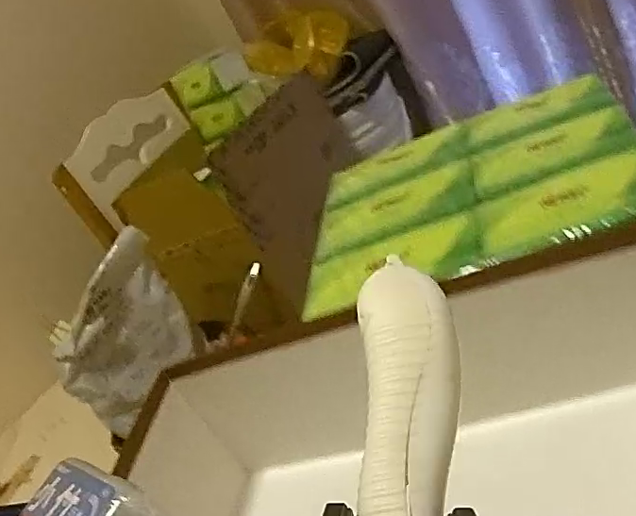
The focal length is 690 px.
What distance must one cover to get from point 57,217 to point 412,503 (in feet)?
5.693

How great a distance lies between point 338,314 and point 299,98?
1.016 meters

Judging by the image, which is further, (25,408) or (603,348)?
(25,408)

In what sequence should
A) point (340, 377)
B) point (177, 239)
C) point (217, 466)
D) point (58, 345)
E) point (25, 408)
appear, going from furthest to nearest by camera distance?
point (25, 408)
point (177, 239)
point (58, 345)
point (217, 466)
point (340, 377)

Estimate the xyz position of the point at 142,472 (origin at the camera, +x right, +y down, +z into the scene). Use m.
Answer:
(-0.117, 0.135, 0.434)

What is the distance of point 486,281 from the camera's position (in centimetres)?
39.4

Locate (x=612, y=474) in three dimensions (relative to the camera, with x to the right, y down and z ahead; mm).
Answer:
(170, 122, 368)

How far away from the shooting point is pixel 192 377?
1.588ft

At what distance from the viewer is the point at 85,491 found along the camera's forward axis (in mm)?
214

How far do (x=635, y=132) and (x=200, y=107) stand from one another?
1160 millimetres

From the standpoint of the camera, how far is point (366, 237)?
1.776 feet

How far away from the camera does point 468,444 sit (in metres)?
0.446

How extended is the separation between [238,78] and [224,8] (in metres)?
0.707

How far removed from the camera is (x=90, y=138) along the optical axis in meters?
1.458

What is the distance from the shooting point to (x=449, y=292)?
0.403 meters

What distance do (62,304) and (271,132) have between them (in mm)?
786

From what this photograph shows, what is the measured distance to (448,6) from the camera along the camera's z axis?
5.068ft

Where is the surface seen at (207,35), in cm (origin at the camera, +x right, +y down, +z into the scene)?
(-34.5, -68.1, 206.6)

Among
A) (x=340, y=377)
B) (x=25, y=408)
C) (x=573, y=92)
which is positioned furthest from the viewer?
(x=25, y=408)

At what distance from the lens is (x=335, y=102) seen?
1.487 meters

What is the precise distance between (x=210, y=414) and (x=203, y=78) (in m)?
1.077

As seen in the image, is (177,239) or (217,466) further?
(177,239)

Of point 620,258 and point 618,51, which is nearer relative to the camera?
point 620,258
